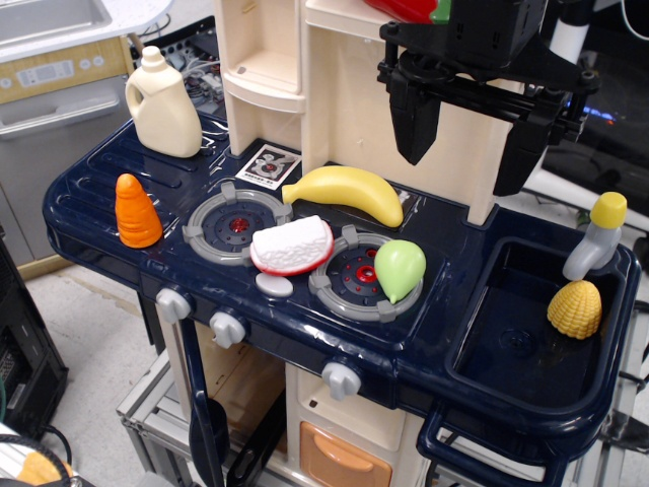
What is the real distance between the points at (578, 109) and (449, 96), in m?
0.059
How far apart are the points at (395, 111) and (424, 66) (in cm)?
2.5
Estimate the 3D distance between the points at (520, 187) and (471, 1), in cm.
9.2
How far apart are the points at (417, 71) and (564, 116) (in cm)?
7.1
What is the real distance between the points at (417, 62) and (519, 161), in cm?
6.7
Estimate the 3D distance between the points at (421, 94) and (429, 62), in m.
0.021
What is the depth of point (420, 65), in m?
0.295
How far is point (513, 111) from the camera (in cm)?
28.1
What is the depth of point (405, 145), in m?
0.321
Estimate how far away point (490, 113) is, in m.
0.289
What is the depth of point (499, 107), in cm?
28.4
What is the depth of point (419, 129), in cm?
31.7
